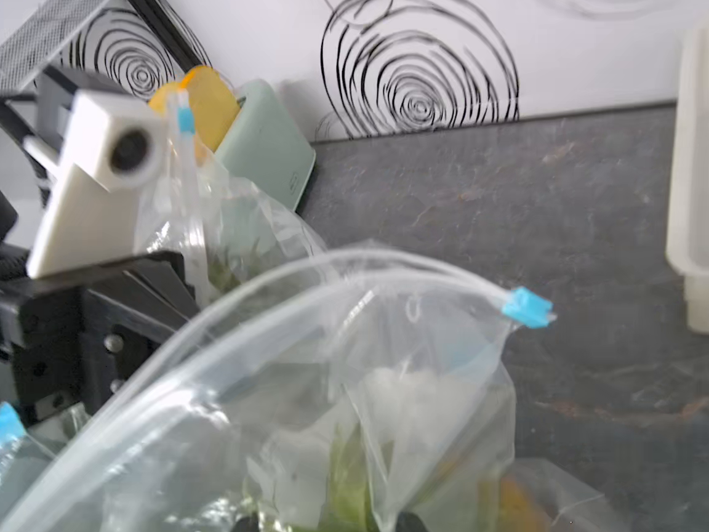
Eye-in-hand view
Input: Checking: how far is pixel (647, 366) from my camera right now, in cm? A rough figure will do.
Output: approx. 32 cm
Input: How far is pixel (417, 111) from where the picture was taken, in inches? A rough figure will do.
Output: approx. 27 in
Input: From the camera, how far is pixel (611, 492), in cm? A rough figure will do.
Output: approx. 29 cm
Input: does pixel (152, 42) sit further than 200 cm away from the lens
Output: no
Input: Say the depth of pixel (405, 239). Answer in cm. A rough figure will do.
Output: approx. 53 cm
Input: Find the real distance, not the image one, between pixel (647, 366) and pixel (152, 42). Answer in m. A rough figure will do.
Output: approx. 0.89 m
